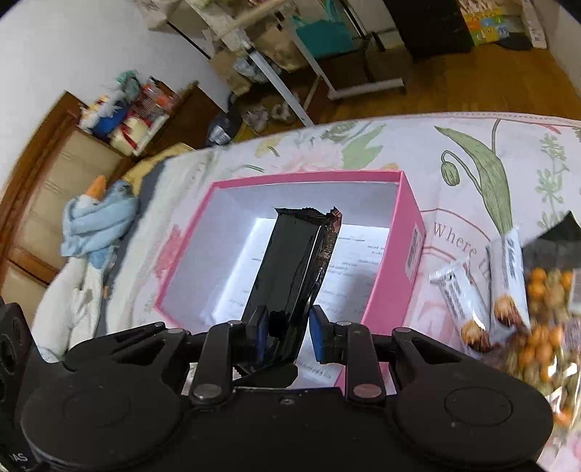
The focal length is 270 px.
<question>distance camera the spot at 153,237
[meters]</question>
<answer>Looks like 0.709 m.</answer>
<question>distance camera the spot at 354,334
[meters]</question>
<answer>Looks like 0.089 m.</answer>
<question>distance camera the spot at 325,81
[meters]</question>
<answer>Looks like 1.081 m.</answer>
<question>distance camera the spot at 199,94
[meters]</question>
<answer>Looks like 1.110 m.</answer>
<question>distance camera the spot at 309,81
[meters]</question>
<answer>Looks like 1.222 m.</answer>
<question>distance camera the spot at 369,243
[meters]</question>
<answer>Looks like 0.316 m.</answer>
